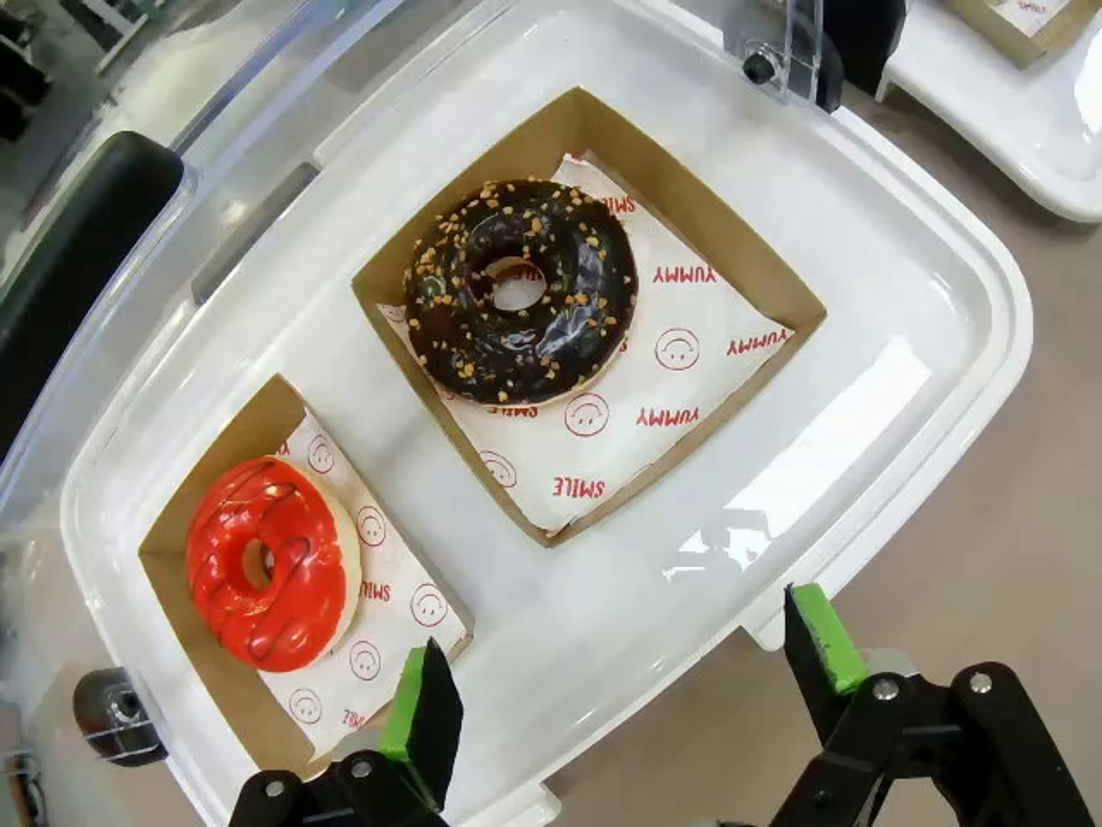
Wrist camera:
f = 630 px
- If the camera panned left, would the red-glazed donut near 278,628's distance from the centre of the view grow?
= no
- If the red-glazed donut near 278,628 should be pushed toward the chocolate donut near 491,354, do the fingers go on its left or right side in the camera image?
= left
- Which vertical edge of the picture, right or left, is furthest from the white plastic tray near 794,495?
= left
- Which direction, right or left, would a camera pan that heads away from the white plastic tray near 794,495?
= left
